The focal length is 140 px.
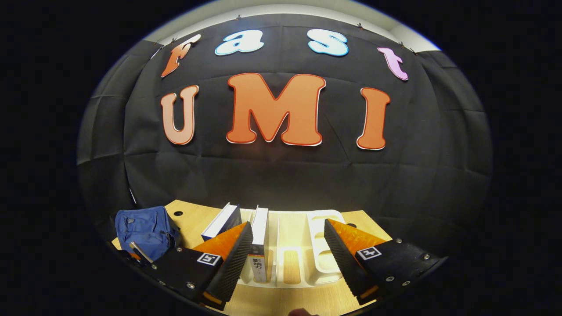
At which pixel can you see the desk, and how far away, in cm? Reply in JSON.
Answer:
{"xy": [193, 215], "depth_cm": 56.3}

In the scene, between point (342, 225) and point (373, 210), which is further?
point (373, 210)

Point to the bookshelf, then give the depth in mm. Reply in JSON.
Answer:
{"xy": [322, 250], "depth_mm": 254}

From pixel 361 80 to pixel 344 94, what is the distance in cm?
14.0

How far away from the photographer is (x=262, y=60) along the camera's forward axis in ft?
1.418

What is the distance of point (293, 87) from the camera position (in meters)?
0.451

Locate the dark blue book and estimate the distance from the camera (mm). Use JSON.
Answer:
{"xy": [224, 221], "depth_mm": 258}

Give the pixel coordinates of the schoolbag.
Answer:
(145, 228)

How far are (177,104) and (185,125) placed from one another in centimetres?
13.9

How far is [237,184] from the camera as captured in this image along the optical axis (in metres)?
0.602

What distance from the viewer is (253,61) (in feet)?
1.422

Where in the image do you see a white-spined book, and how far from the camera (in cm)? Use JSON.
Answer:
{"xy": [259, 239], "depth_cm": 21.7}

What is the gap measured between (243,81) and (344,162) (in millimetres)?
546

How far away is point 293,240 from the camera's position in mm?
413

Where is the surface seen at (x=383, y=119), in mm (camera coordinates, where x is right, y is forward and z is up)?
(452, 481, 213)

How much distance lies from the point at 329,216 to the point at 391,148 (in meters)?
0.482

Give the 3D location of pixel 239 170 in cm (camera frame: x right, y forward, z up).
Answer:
(-18.0, 57.6, -4.5)

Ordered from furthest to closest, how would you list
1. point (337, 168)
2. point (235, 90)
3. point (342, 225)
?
point (337, 168) → point (235, 90) → point (342, 225)

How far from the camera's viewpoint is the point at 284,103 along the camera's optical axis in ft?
1.536

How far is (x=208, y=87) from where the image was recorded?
1.504ft

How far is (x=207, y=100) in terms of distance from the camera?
1.555 feet
